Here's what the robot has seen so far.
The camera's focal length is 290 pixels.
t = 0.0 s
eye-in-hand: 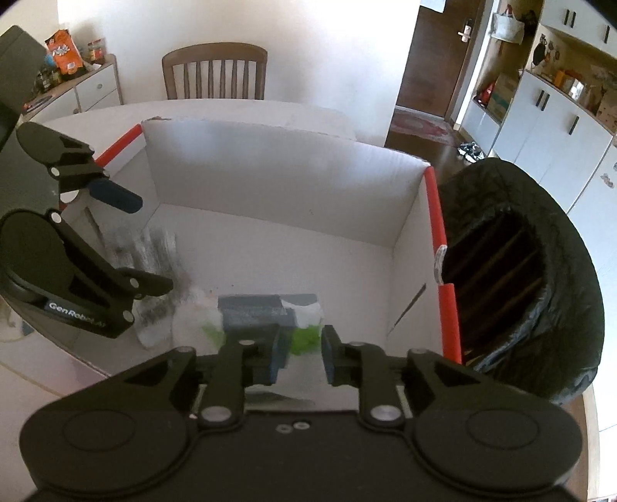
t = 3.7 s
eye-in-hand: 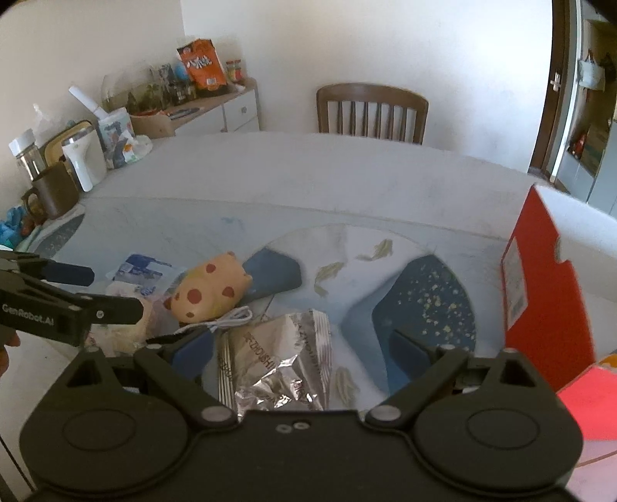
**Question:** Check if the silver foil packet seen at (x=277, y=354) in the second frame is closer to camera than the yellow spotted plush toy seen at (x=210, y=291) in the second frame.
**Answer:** yes

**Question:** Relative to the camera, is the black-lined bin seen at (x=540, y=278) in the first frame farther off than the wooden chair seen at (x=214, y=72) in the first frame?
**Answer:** no

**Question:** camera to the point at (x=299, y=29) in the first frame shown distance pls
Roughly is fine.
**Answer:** 85 cm

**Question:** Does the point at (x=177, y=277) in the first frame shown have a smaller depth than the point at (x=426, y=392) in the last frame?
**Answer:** no

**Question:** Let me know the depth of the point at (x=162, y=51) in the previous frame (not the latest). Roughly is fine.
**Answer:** 88 cm

